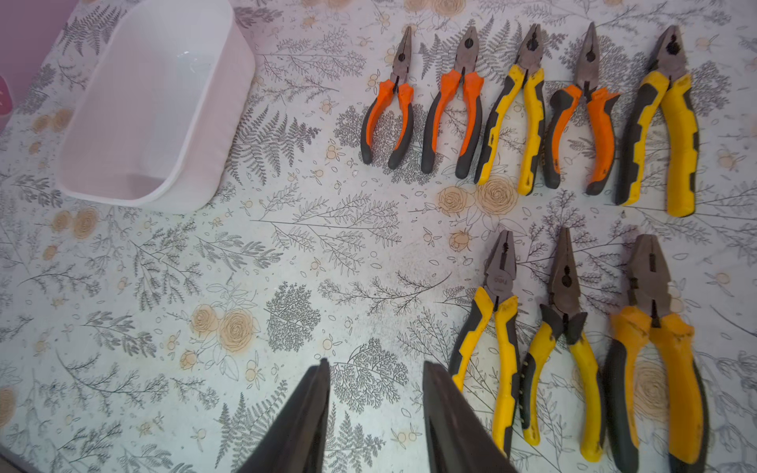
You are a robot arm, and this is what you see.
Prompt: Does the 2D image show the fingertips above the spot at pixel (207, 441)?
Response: yes

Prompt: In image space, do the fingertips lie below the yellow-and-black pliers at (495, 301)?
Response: yes

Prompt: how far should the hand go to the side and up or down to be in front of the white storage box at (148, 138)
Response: 303 mm to the left, 33 mm up

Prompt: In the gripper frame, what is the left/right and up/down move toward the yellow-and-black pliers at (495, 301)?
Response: 102 mm to the right, 60 mm down

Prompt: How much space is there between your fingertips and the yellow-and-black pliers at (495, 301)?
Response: around 164 mm

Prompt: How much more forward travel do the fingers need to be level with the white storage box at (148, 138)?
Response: around 305 mm

